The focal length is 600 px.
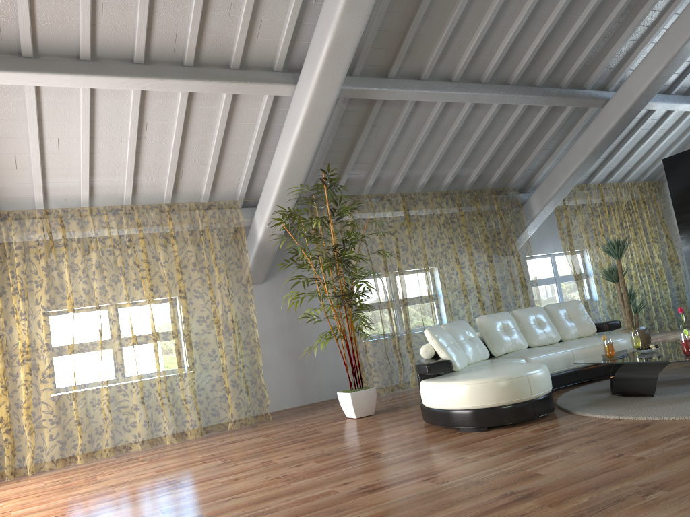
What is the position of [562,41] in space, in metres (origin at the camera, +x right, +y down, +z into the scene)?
(2.51, -2.51, 6.89)

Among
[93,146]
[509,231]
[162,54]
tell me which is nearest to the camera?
[162,54]

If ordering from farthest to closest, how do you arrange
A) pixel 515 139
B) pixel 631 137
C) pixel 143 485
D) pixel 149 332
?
pixel 149 332 > pixel 631 137 > pixel 515 139 > pixel 143 485

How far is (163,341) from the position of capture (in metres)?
12.7

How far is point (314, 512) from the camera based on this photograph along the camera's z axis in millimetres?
3000

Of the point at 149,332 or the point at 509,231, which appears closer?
the point at 149,332

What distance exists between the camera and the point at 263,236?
275 inches

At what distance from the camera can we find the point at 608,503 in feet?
8.09

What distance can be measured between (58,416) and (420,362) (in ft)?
32.3

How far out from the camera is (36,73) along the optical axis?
15.4 feet

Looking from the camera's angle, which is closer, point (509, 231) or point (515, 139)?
point (515, 139)

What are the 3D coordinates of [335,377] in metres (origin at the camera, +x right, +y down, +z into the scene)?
(-0.13, 1.62, 8.08)

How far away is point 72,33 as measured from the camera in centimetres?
482

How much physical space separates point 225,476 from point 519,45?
5.44m

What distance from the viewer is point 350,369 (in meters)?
11.5

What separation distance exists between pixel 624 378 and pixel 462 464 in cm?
186

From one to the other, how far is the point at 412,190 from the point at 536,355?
11.4ft

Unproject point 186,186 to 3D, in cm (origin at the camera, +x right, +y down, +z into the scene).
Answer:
(-178, -81, 670)

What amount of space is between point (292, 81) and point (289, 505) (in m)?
3.93

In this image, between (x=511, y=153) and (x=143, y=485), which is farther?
(x=511, y=153)

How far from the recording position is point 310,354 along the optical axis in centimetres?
799

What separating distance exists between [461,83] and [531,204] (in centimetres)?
297

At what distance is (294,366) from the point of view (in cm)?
785
